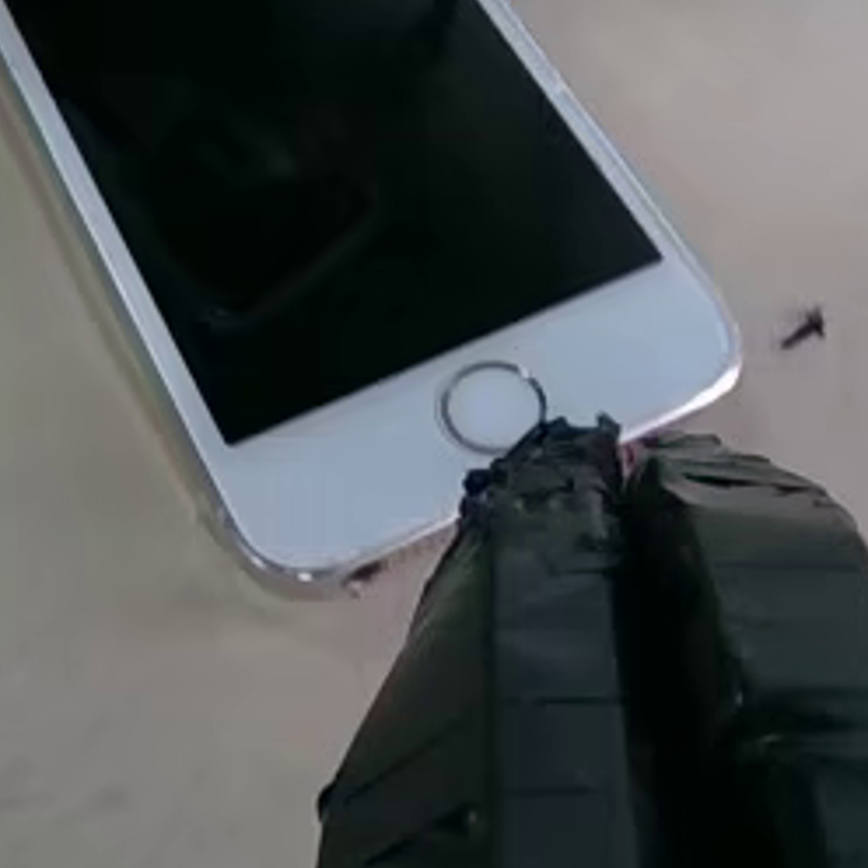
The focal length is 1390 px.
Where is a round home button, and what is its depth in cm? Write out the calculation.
Location: (495, 404)
Opposite edges: (452, 432), (528, 375)
Size in the image = √((528 − 452)² + (432 − 375)²) = 95 px
Actual size ≈ 1.0 cm
Distance from the camera = focal length × actual size ÷ size in the image = 1390 × 1.0 ÷ 95 = 14.6 cm
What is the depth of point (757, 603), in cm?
7.0
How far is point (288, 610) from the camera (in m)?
0.138
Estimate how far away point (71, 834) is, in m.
0.127
